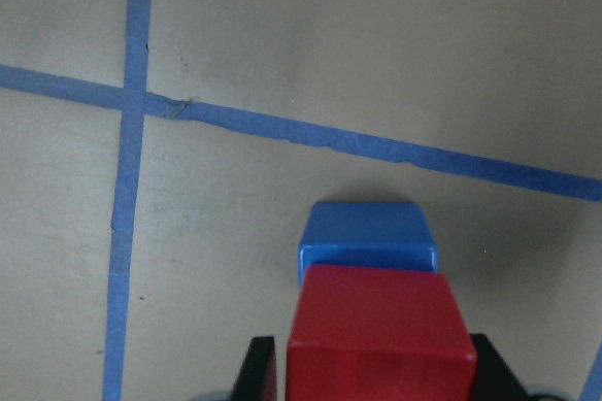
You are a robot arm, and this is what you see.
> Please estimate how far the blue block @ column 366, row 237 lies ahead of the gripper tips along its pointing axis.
2.0cm
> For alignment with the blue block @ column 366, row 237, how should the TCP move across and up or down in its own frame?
right by 0.1cm, up by 3.7cm
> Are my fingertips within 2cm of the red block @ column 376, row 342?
no
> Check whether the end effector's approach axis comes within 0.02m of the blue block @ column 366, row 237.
no
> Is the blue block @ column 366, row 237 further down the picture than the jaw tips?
no
